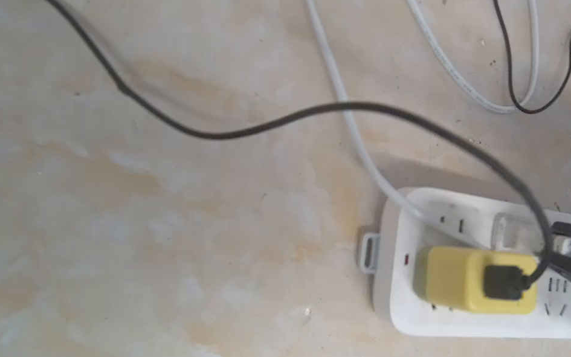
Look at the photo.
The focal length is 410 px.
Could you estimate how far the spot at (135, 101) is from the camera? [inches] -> Roughly 8.1 in.
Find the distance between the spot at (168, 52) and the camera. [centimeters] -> Roughly 21.1 cm.
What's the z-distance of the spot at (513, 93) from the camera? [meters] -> Roughly 0.252 m.
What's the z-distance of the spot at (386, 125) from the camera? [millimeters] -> Roughly 233 mm.
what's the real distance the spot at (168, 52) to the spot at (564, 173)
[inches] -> Roughly 10.4 in.
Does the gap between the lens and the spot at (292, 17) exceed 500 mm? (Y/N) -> N.
